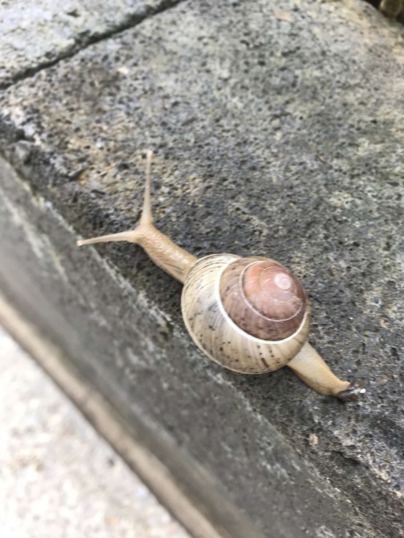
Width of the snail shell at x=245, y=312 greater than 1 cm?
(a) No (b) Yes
b
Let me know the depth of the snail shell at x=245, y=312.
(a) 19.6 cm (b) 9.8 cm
b
